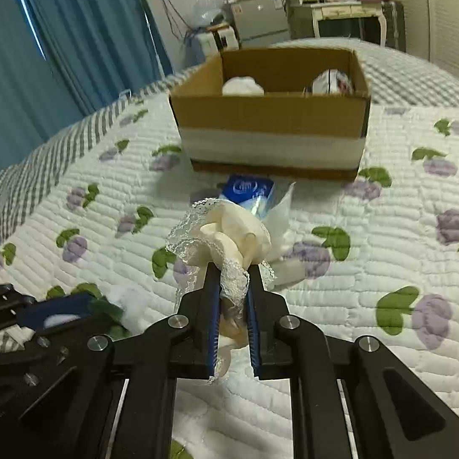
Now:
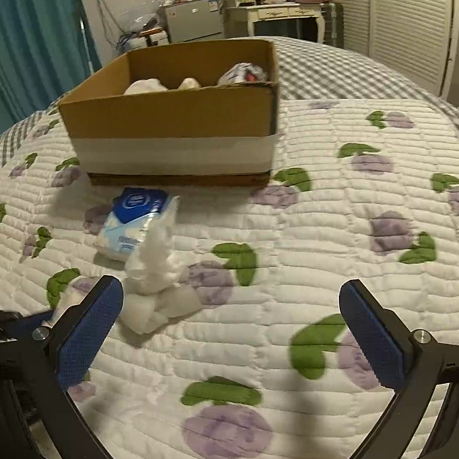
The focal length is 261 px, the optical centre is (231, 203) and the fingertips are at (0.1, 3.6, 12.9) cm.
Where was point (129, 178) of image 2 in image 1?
[233, 166]
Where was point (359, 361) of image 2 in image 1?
[426, 325]
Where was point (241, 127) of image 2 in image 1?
[337, 130]
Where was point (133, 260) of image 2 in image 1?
[260, 234]
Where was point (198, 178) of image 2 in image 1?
[295, 170]
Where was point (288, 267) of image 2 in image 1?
[375, 247]
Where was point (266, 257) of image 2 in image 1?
[357, 238]
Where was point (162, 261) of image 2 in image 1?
[280, 235]
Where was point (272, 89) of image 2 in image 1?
[367, 100]
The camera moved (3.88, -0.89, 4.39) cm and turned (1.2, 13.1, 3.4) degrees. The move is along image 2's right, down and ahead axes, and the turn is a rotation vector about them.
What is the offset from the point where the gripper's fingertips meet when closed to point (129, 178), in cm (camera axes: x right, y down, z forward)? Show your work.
Same point in image 1: (233, 166)
Lens distortion: too large to triangulate
Depth ≈ 26.9 cm
Right of the camera ≈ -11.1 cm
Down from the camera ≈ -2.7 cm
From the fingertips = (right, down, depth) − fingertips = (-11.1, -2.7, 26.9) − (0.1, 3.6, 12.9) = (-11.2, -6.3, 14.0) cm
Would the fingertips close on that exact spot? no
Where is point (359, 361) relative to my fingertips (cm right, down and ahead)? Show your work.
Same point in image 1: (426, 325)
Lens distortion: significant, but it mostly cancels in the depth
Without the rotation = (426, 325) rotated by (-1.2, -13.1, -3.4) degrees = (352, 307)
Disparity in y = 307 − 361 = -54 px
Pixels from centre = 307 − 203 = 104 px
Depth = (focal length × move down − pixels from centre × move ahead) ÷ disparity = (261 × (-0.89) − 104 × 4.39) ÷ (-54) = (-232.29 − 456.56) ÷ (-54) = -688.85 ÷ (-54) = 12.8 cm
Right of the camera ≈ 8.1 cm
Down from the camera ≈ 10.0 cm
From the fingertips = (right, down, depth) − fingertips = (8.1, 10.0, 12.8) − (0.1, 3.6, 12.9) = (8.0, 6.4, -0.1) cm
Would the fingertips close on that exact spot? no
